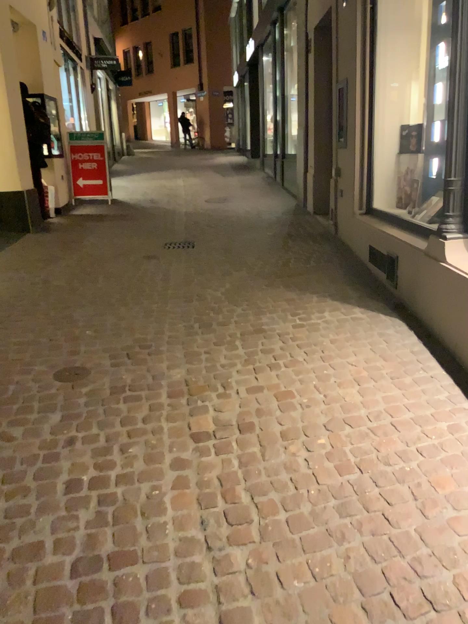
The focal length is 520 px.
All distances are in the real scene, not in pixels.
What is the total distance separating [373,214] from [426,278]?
1503 mm

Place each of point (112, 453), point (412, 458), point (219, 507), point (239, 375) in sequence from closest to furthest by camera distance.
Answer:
point (219, 507) → point (412, 458) → point (112, 453) → point (239, 375)

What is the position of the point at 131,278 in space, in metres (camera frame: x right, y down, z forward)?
(-0.92, -0.25, 4.73)

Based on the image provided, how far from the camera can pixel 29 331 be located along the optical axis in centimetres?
356

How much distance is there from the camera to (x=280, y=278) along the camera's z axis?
4.54m

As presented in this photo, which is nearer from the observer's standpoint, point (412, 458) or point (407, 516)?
point (407, 516)

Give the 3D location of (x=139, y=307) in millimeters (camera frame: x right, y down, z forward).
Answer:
(-730, 15, 4027)

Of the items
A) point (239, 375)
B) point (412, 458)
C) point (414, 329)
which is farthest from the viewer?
point (414, 329)

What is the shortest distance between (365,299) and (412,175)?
133cm

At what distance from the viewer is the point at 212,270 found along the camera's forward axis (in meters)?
4.87

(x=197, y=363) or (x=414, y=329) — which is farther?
(x=414, y=329)

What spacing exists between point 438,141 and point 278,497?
3.27m

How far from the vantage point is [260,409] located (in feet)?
8.43

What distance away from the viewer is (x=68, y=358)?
317cm

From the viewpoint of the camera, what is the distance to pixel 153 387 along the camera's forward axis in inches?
111

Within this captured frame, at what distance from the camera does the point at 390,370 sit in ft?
9.24

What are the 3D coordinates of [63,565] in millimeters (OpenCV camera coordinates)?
(-552, 848, 1689)

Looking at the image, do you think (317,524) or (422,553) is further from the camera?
(317,524)

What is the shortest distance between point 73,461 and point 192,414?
2.00 feet

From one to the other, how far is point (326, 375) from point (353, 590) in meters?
1.36

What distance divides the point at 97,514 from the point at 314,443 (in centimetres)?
94

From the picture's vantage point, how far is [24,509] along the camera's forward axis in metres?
1.93

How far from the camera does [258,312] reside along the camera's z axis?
3814 millimetres
